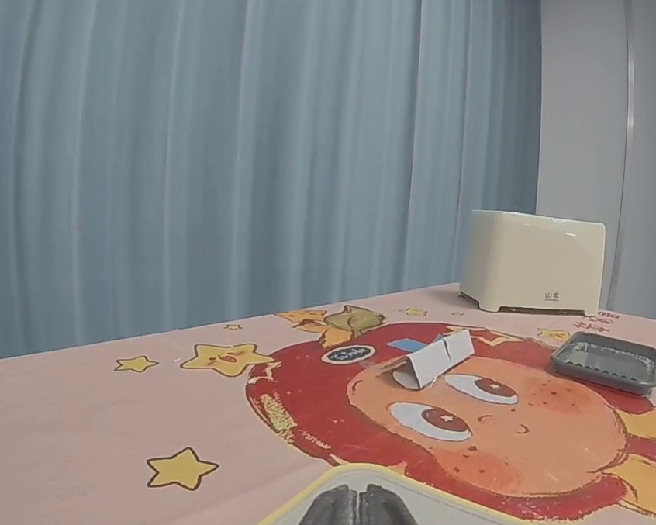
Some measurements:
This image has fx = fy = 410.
[request] how far is the point at (385, 54) from the point at (577, 59) in real life
Round it.
[reply] roughly 2.0 m
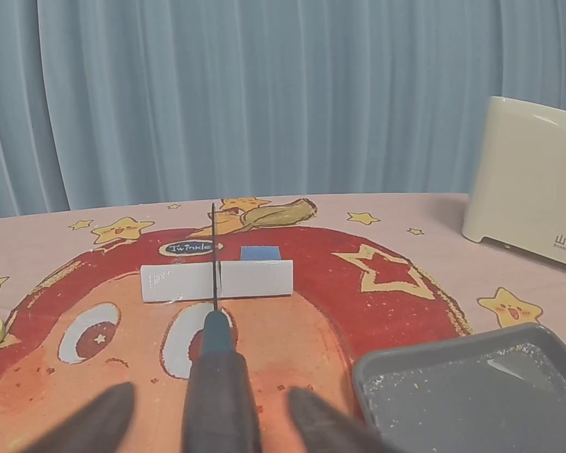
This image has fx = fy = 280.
[request] how far is the point at (88, 319) from the point at (295, 66) in real life
Round it.
[reply] roughly 0.9 m
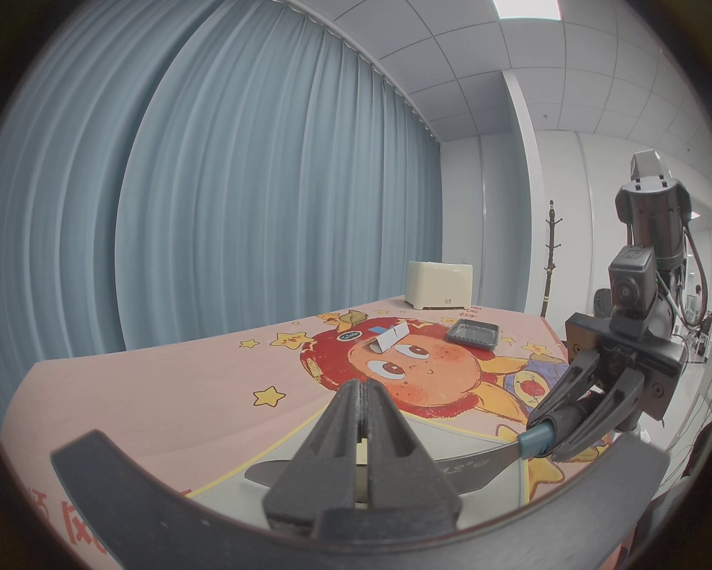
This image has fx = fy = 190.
[request] how far is the point at (397, 131) from the point at (314, 305) in real life
Round it.
[reply] roughly 1.8 m
